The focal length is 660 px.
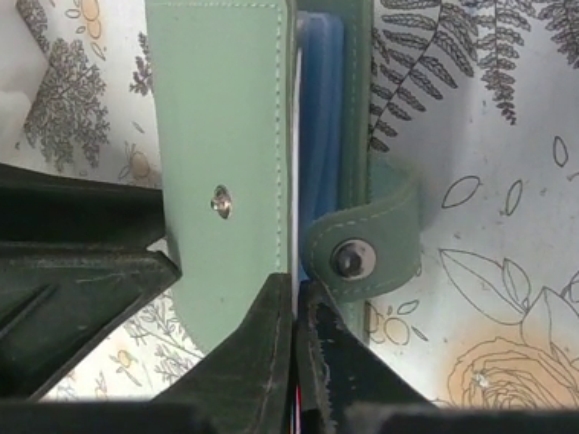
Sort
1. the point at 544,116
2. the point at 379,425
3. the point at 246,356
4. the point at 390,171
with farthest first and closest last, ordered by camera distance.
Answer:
the point at 390,171 → the point at 544,116 → the point at 246,356 → the point at 379,425

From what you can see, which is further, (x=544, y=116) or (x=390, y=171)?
(x=390, y=171)

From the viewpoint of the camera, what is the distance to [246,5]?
0.145m

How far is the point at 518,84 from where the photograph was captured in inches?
5.60

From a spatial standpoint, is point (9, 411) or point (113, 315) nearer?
point (9, 411)

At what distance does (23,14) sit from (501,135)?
0.693 ft

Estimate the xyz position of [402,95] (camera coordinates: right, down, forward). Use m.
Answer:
(0.028, -0.030, 0.162)

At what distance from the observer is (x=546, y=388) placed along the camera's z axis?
0.156 meters

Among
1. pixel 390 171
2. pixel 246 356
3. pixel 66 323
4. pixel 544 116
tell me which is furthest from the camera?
pixel 66 323

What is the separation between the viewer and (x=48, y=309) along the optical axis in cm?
20.4

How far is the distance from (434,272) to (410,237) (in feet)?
0.066

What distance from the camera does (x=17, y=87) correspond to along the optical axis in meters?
0.266

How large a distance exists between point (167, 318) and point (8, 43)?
0.420ft

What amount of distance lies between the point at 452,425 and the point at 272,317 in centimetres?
8.0

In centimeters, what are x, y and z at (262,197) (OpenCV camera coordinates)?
(-0.6, -0.4, 15.5)

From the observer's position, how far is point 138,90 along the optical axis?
0.233m

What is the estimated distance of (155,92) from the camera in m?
0.182

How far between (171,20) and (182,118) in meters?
0.025

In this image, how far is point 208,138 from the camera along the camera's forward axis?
0.555ft

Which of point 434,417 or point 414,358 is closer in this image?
point 434,417

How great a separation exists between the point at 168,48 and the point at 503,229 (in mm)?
96

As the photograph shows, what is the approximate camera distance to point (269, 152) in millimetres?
149

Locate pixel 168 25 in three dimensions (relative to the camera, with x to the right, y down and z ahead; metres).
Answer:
(-0.031, -0.049, 0.169)
